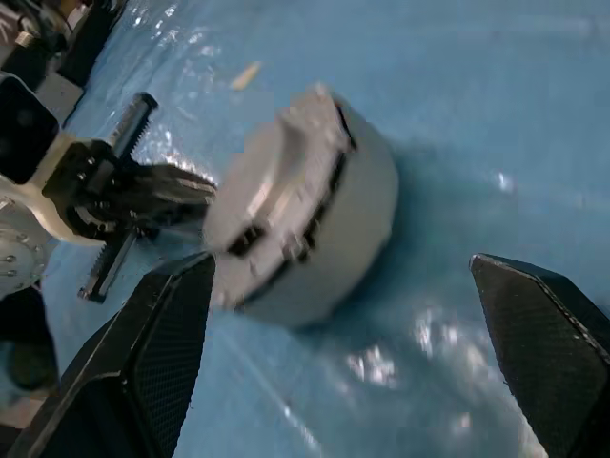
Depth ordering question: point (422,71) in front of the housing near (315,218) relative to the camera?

no

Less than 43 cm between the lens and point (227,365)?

yes

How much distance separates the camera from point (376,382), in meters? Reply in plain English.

The distance from the camera to point (376,382) is 0.13 m.

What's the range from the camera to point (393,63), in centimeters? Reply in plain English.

From where the picture was taken, point (393,63) is about 18 cm away.

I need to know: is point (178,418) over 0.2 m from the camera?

no

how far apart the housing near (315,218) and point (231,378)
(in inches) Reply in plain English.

The straight-line distance between the housing near (315,218) and point (231,378) is 4 in.

